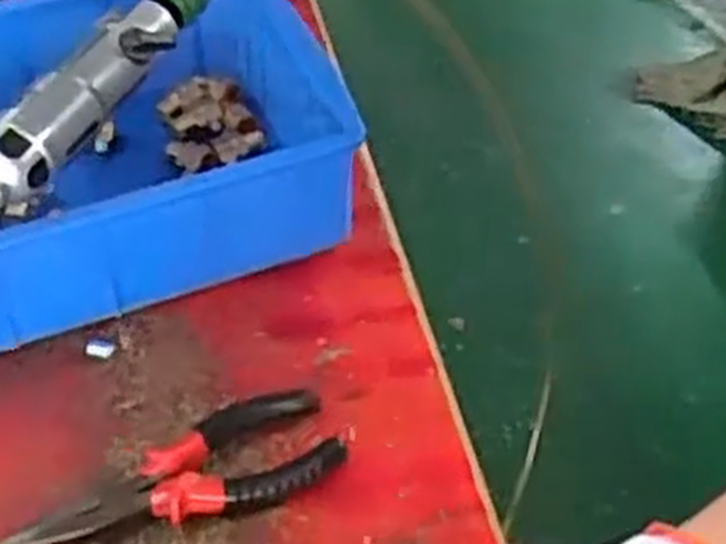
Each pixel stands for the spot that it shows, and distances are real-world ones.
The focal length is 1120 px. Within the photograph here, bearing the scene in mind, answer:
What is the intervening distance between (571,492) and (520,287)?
37.3 centimetres

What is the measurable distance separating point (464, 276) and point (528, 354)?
0.186 m

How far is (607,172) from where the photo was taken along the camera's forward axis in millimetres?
1802

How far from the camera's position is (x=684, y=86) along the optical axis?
1935mm

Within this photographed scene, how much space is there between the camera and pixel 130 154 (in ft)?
2.256

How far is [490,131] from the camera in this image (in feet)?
6.040

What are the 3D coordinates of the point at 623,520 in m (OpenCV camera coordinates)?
(0.310, 0.296, 1.331)

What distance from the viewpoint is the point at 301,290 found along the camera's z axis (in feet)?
2.004

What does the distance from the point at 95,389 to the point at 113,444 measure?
37 mm

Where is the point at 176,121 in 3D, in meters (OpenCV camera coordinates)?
(-0.115, -0.093, 0.693)

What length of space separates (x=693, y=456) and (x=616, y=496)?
106 millimetres

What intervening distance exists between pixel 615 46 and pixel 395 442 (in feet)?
5.260

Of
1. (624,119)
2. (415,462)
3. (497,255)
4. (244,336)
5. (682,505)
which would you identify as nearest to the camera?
(415,462)

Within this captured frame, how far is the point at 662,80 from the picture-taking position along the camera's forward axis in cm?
196.0

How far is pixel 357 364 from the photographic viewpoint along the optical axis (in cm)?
58.2

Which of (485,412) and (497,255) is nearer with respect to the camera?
(485,412)

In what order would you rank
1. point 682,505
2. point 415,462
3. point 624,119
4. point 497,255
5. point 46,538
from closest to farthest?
1. point 46,538
2. point 415,462
3. point 682,505
4. point 497,255
5. point 624,119

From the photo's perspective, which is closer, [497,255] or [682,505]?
[682,505]

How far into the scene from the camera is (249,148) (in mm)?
669

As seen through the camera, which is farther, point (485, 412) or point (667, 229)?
point (667, 229)

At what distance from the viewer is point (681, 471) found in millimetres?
1349

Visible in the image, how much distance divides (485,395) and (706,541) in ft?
3.577

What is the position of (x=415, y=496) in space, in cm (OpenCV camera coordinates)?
(2.5, 10.5, 52.6)
